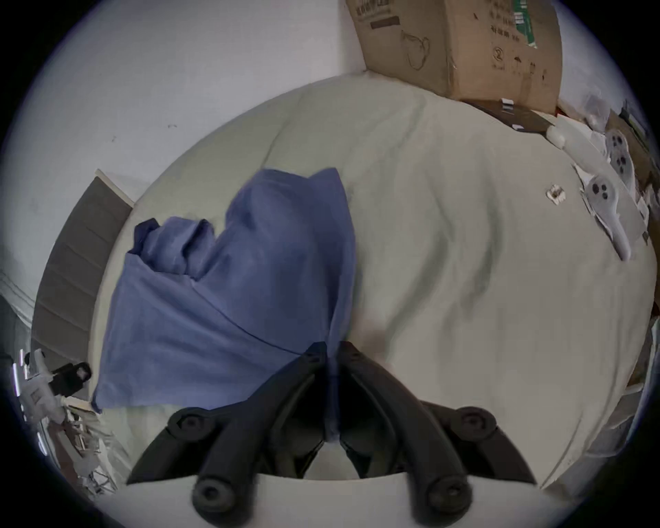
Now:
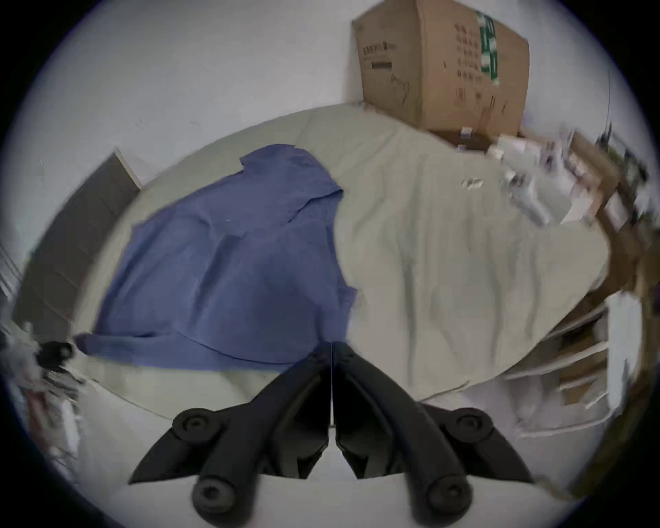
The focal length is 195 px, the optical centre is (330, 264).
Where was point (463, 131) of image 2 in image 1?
[504, 103]
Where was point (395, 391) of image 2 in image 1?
on the gripper
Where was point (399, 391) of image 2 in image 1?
on the gripper
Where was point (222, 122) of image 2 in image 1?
[202, 120]
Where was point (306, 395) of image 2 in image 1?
on the gripper
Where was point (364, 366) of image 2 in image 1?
on the gripper
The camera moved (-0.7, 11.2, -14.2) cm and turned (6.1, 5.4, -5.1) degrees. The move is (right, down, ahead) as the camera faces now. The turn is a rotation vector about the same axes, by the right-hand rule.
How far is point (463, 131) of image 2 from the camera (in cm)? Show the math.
In image 1: (504, 103)
Lens distortion: too large to triangulate
Depth ≈ 46.2 cm
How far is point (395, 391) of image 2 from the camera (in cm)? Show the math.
In image 1: it moves with the camera, so can't triangulate
Depth ≈ 6.2 cm
